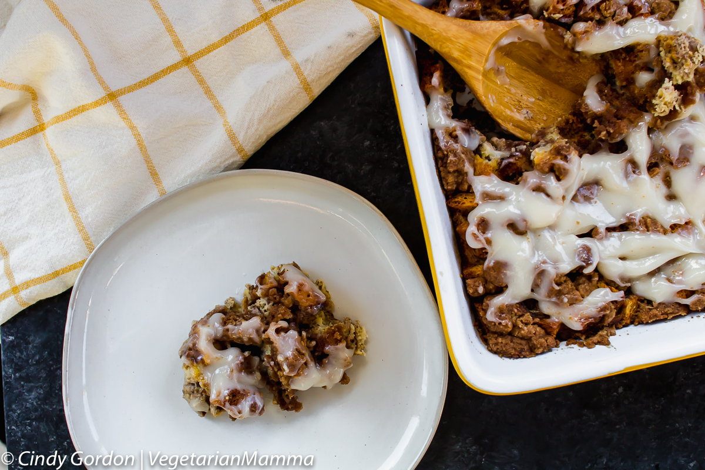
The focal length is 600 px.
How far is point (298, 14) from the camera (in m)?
0.36
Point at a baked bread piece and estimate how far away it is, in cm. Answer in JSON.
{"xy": [268, 346], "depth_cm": 32.4}
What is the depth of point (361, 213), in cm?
34.0
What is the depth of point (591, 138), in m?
0.30
